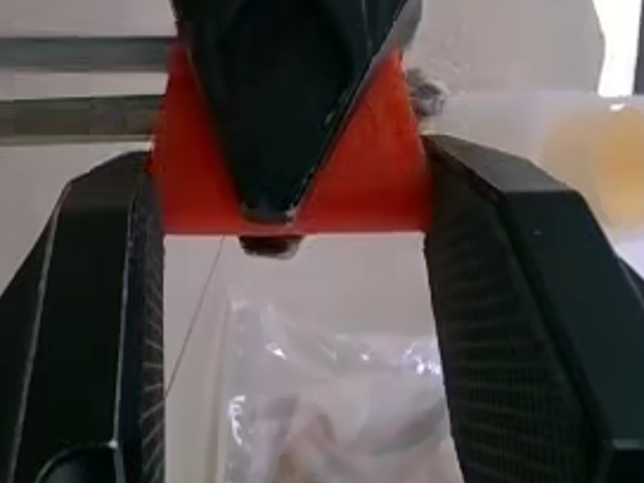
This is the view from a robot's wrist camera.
Taking depth into account, the surface at column 621, row 301 and the surface at column 226, row 166 are 39 mm apart.
The segment joining the surface at column 524, row 330 and the surface at column 451, row 344 has a length of 17 mm.
The surface at column 451, row 344 has a depth from the camera of 89 mm.
Between the surface at column 621, row 301 and the surface at column 226, row 166, the object deeper in the scene is the surface at column 226, row 166.
